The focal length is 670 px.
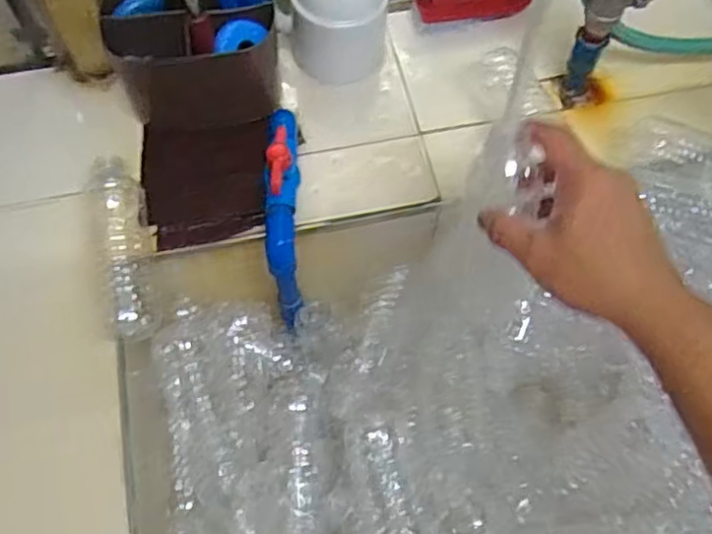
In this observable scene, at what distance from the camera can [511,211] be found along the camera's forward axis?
18.62 inches

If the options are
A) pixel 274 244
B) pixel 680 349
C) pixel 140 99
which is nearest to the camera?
pixel 680 349

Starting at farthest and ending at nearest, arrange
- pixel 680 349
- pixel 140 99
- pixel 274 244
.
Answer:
pixel 140 99
pixel 274 244
pixel 680 349

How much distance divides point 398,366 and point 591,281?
0.303m

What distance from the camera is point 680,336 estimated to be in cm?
36.8

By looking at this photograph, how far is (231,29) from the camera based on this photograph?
0.596 metres

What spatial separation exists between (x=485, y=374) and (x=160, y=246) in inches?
12.92

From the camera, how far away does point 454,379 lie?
0.653m

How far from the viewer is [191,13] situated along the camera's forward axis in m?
0.575

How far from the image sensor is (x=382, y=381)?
0.666m

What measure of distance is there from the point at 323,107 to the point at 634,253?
0.489m

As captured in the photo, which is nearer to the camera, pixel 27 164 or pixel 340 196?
pixel 340 196

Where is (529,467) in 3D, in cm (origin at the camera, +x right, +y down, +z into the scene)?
(15.1, 17.5, 60.0)

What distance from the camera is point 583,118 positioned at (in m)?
0.704

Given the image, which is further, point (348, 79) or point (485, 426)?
point (348, 79)

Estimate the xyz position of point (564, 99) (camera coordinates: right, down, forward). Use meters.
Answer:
(0.221, -0.178, 0.716)

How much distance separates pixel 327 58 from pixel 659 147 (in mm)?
336

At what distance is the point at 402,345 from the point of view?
676mm

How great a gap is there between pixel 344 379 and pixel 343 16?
13.81 inches

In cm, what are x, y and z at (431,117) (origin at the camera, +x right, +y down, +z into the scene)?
(8.8, -17.4, 78.3)

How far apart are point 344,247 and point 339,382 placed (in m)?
0.175

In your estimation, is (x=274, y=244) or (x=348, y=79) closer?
(x=274, y=244)

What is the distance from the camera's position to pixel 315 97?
798 mm
